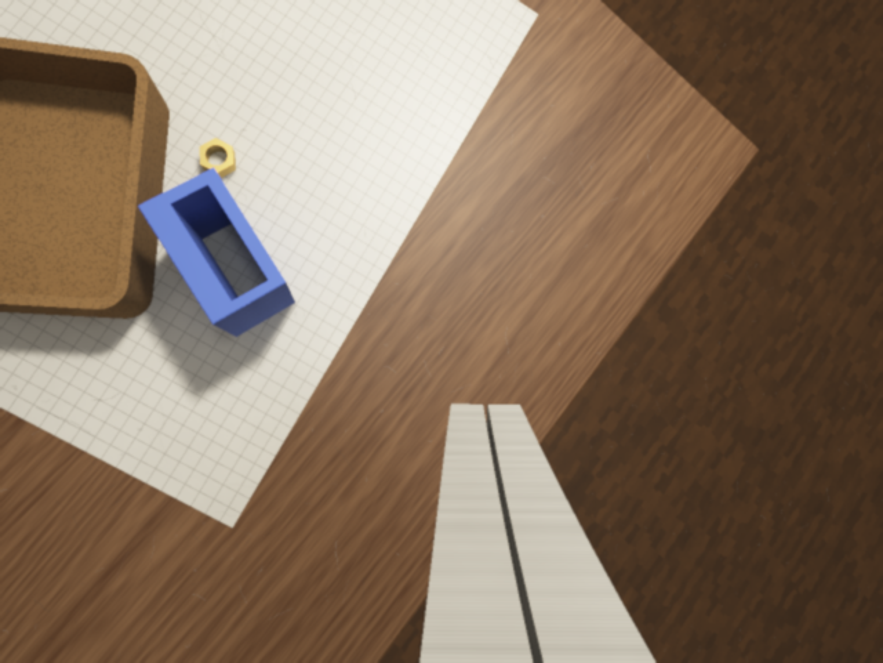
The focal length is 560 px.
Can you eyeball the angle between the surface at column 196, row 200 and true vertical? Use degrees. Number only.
0
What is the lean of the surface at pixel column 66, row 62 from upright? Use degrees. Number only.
1
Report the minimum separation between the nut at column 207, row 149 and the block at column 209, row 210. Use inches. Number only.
0.8
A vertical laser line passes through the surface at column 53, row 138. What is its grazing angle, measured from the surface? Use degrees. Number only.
90
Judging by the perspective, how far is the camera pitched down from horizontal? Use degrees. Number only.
78
